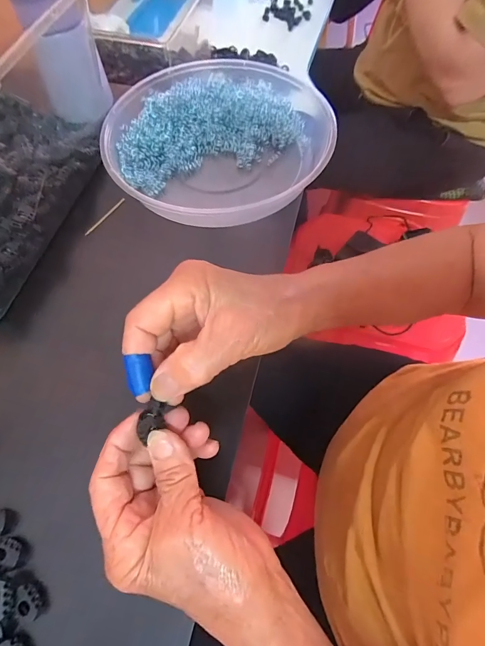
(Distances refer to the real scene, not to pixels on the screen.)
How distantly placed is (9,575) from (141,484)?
0.111m

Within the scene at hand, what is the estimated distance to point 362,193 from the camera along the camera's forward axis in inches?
31.03

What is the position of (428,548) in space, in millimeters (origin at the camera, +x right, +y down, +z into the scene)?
(120, 147, 238)

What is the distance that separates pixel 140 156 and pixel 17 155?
121mm

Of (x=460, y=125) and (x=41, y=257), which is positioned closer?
(x=41, y=257)

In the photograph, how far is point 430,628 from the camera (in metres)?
0.217

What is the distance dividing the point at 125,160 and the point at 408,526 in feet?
1.360

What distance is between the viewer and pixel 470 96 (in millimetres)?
528

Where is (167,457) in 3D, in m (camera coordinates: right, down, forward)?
(-0.044, 0.077, 0.198)

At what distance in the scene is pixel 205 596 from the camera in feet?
0.543

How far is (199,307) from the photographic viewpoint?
0.640 feet

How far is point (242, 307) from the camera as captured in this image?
0.193 metres

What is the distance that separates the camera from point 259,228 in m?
0.380

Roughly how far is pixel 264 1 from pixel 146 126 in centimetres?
61.5

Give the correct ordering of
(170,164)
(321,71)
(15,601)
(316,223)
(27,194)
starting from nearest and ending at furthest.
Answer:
(15,601)
(27,194)
(170,164)
(316,223)
(321,71)

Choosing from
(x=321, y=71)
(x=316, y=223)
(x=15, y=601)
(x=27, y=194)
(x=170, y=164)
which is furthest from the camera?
(x=321, y=71)

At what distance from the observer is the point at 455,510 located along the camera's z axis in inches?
9.07

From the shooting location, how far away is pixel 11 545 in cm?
22.0

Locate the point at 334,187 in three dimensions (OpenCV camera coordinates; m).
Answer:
(0.194, -0.290, 0.766)

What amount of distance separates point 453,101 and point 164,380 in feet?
1.969

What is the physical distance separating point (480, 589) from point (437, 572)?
36mm
